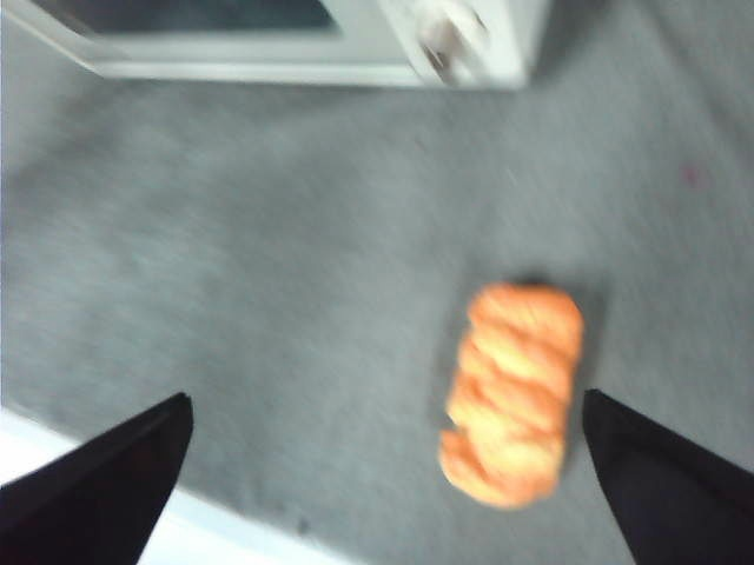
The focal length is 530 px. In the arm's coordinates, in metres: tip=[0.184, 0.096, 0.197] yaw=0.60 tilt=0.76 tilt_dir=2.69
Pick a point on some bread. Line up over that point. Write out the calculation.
Bread: pixel (513, 394)
Going straight down, the gripper lands at: (517, 419)
Gap right in the picture ≈ -0.002 m
Gap up in the picture ≈ 0.012 m
Picture right, in the arm's axes = (cos(yaw), sin(yaw)) = (cos(0.60), sin(0.60)) = (0.825, 0.565)
Picture up, in the arm's axes = (-sin(yaw), cos(yaw)) = (-0.565, 0.825)
Move = gap right × picture right + gap up × picture up = -0.002 × (0.825, 0.565) + 0.012 × (-0.565, 0.825) = (-0.008, 0.009) m
Target = tip + move = (0.184, 0.096) + (-0.008, 0.009) = (0.176, 0.105) m
Distance to move = √((-0.008)² + 0.009²) = 0.012 m
Lined up before the move (within 0.02 m)? 0.012 < 0.02, so yes
